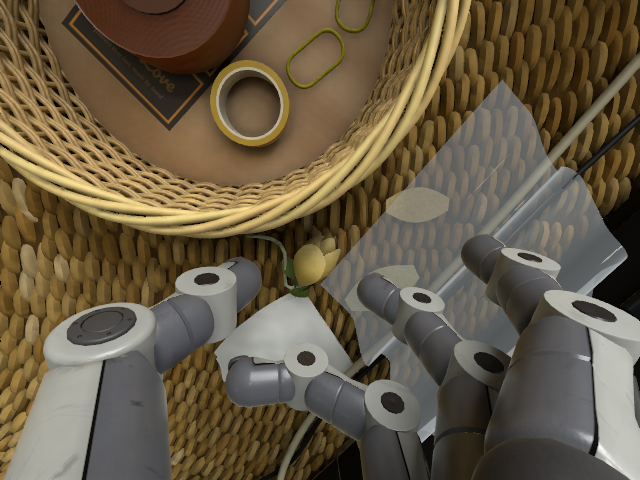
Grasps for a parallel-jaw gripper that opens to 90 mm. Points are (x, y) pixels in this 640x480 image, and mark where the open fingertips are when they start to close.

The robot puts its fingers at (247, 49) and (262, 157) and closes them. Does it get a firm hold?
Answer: No

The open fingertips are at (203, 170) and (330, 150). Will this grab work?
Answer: No

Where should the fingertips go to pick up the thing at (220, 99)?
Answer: [[222, 153], [286, 57]]

